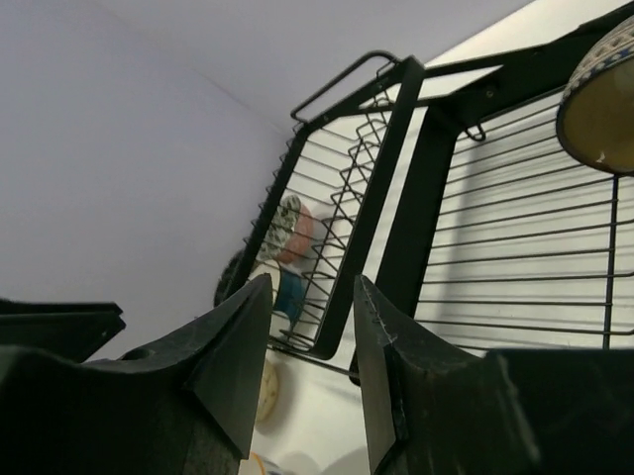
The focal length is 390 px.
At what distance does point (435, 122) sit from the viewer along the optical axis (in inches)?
15.60

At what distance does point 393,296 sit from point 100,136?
0.636 metres

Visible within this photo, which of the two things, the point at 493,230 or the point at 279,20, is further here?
the point at 279,20

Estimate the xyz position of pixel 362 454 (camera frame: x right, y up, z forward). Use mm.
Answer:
(33, -194, 341)

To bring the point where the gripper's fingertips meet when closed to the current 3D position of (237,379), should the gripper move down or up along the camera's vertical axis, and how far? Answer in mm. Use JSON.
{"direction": "down", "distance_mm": 18}

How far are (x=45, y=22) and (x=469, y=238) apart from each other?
785mm

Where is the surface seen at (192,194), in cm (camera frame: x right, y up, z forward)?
(-26.7, 8.3, 78.5)

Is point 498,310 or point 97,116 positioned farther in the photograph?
point 97,116

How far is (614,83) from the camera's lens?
206 millimetres

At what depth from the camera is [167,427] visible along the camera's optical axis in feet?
0.195

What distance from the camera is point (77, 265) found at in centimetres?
66.4

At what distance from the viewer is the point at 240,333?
0.330ft

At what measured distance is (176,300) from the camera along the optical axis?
749 mm

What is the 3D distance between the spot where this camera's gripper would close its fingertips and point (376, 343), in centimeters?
6.7

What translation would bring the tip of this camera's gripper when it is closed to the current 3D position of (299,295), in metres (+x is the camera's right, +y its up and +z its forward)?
(-0.028, -0.060, 0.361)

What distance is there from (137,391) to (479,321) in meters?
0.307

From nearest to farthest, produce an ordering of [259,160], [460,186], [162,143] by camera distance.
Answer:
[460,186] → [162,143] → [259,160]

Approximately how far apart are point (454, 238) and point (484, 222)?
0.035 m

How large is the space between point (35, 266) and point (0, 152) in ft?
0.624

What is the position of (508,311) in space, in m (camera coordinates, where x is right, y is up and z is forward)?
(0.140, -0.058, 0.296)

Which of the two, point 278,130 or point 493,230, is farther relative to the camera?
point 278,130

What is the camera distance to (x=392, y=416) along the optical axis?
64 millimetres

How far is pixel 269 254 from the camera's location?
2.057 feet

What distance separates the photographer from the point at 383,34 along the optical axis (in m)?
0.571

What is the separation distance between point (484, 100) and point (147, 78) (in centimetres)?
65.7

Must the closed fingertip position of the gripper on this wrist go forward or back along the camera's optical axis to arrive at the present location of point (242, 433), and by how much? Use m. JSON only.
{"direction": "back", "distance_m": 0.046}

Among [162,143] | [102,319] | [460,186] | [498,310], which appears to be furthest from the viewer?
[162,143]
